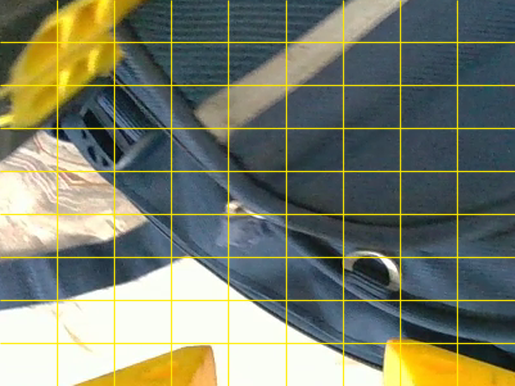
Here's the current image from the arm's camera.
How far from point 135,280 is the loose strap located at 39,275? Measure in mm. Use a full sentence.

A string stretched from the loose strap located at 39,275 to point 135,280 would measure 52 mm.

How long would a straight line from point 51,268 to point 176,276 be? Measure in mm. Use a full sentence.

Point 51,268 and point 176,276 sit about 66 mm from each other.

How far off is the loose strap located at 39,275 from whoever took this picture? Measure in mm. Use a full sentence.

From where the picture was taken, the loose strap located at 39,275 is about 262 mm away.

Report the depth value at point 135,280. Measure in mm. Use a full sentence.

Looking through the camera, point 135,280 is about 251 mm away.

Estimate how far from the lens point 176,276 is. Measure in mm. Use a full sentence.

Relative to the camera, point 176,276 sits at a depth of 246 mm.

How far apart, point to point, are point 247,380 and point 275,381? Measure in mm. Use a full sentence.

The vector from point 247,380 to point 275,381 has a length of 13 mm.

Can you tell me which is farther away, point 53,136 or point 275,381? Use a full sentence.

In terms of distance to the camera, between point 53,136 and point 275,381 the larger belongs to point 53,136.

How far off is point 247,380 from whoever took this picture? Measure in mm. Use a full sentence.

Seen from the camera, point 247,380 lies at a depth of 234 mm.

